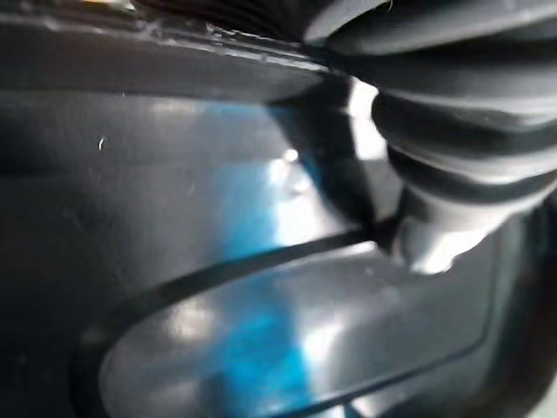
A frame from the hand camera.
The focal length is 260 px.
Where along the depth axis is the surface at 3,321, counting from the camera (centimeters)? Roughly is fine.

Around 7 centimeters.

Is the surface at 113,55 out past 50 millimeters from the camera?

Yes.

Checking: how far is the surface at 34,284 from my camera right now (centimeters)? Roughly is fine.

Estimated at 7 centimeters.

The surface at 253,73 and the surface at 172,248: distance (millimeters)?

Somewhere around 62 millimeters.

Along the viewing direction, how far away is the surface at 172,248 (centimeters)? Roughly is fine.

The camera is 9 centimeters from the surface at 172,248.

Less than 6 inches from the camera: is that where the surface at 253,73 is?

Yes.

